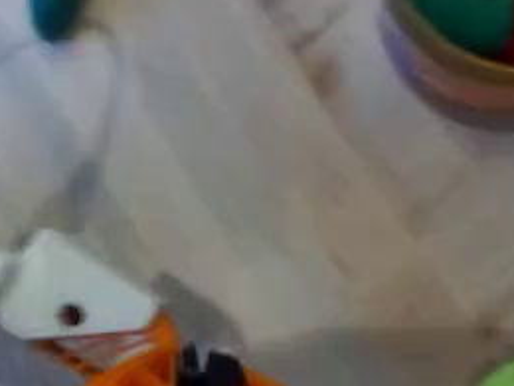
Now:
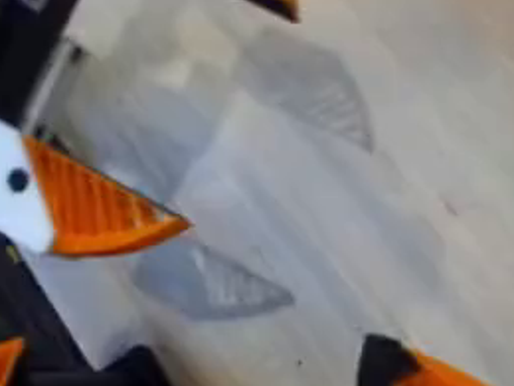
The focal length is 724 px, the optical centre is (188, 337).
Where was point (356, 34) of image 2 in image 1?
[253, 302]
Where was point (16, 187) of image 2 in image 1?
out of view
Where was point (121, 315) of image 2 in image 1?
out of view
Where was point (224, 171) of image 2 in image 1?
out of view
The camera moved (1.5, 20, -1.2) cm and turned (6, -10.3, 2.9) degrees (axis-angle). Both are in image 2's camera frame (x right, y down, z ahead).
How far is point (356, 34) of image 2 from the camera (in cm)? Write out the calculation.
Same point in image 1: (253, 302)
Lens distortion: small
Corrected for the turn = (253, 302) rotated by (-6, 10.3, -2.9) degrees = (388, 371)
Parallax in y = 371 - 34 = 337 px
Pixels from centre = 371 - 337 = 34 px
Depth = (focal length * move down - pixels from centre * move ahead) / parallax = (724 * 20 - 34 * (-1.2)) / 337 = (14480 - (-40.8)) / 337 = 14520.8 / 337 = 43.1 cm
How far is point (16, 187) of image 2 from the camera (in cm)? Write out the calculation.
Same point in image 1: out of view, so can't triangulate
Depth by eye ~ 30.1 cm
